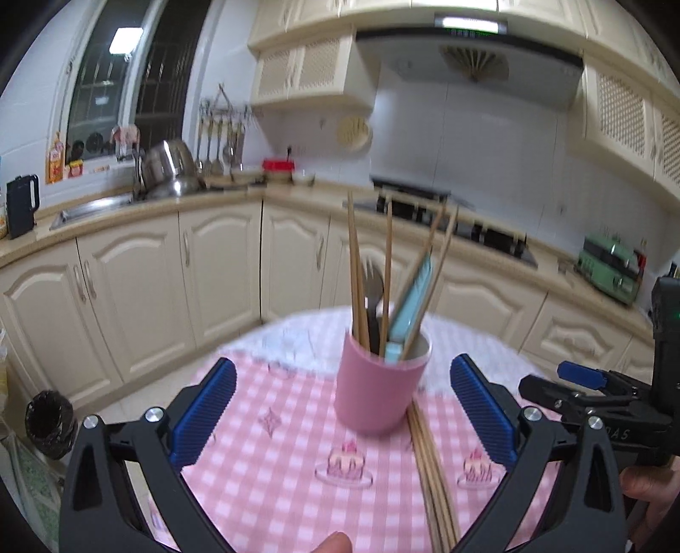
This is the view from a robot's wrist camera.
Of the white cloth at pixel 306,332 and the light blue utensil at pixel 410,306, the one nearer the lens is the light blue utensil.
By my estimate, the pink cup at pixel 379,385 is 0.21 meters from the camera.
Seen from the camera, the pink checked tablecloth at pixel 272,468 lies at a depth of 0.20 meters.
The metal fork at pixel 374,289 has a depth from the camera of 0.27 meters.
